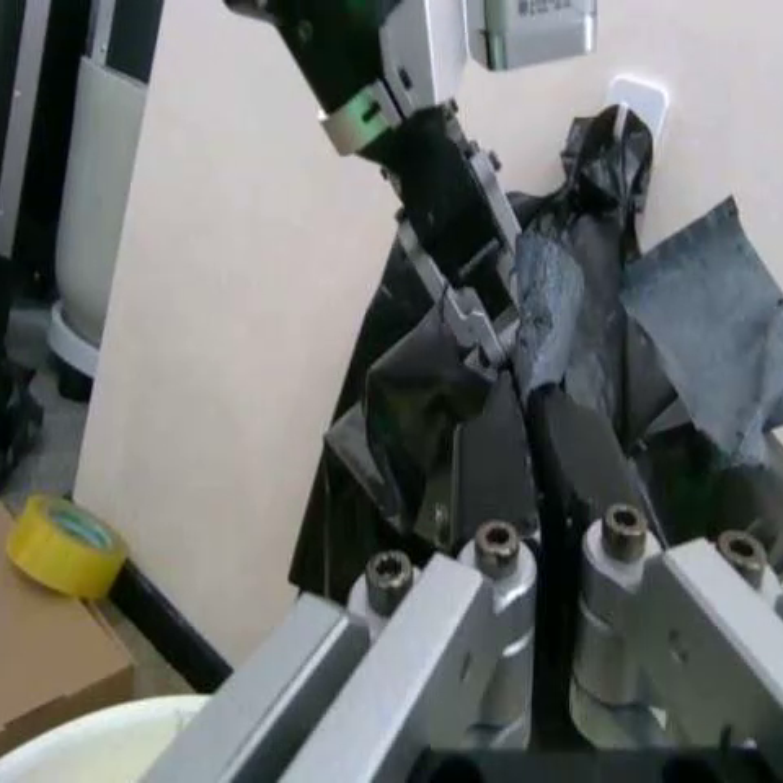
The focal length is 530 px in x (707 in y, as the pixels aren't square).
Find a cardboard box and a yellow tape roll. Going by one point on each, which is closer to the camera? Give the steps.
Cardboard box: pixel (22, 663), depth ≈ 53.0 cm
Yellow tape roll: pixel (67, 545), depth ≈ 61.7 cm
Comparison: 53.0 < 61.7
Closer: cardboard box
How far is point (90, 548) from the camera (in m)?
0.637
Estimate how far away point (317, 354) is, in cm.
58.4
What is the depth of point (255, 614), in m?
0.626
